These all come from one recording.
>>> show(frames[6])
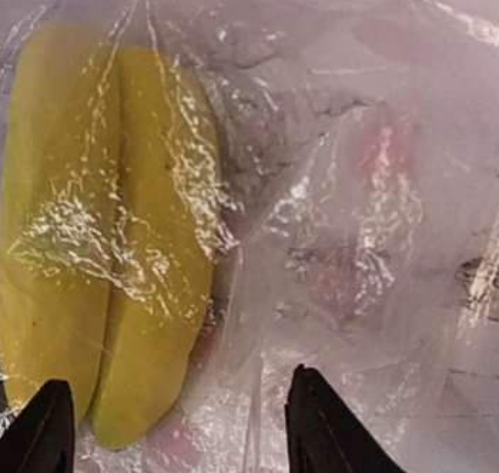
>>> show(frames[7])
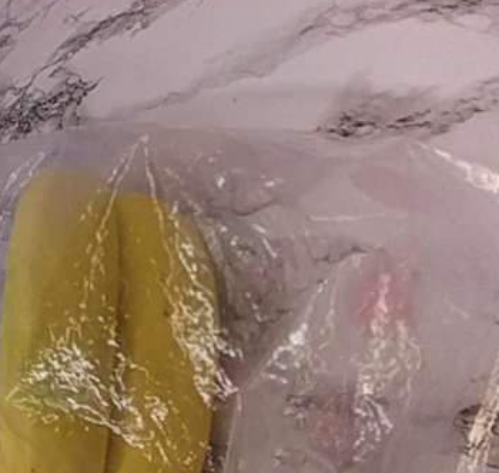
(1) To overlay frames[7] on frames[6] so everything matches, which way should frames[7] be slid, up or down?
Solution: up
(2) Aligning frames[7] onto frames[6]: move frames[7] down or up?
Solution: up
